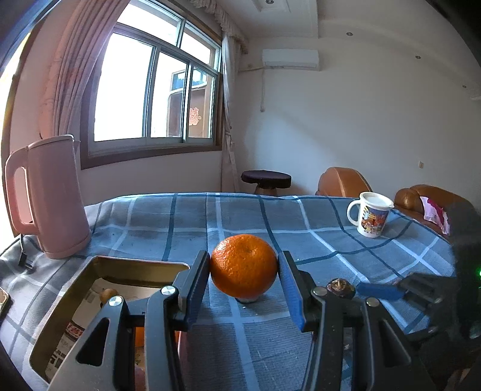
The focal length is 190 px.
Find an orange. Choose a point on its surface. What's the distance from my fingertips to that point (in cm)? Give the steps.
Where the fingertips would meet: at (241, 255), depth ~ 13.1 cm
Orange: at (243, 266), depth ~ 10.7 cm
Forward = object depth - fingertip depth = 10.7 - 13.1 = -2.4 cm
Right of the fingertips ~ 0.1 cm
Down from the fingertips ~ 0.0 cm
Straight-line distance = sqrt(forward**2 + right**2 + down**2) = sqrt((-2.4)**2 + 0.1**2 + 0.0**2) = 2.4 cm
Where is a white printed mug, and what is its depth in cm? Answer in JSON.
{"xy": [371, 218], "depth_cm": 37.3}
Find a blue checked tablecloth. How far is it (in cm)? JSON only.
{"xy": [315, 237], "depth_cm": 38.6}
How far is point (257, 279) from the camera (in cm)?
10.4
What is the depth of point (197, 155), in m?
1.953
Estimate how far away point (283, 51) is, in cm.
181.5
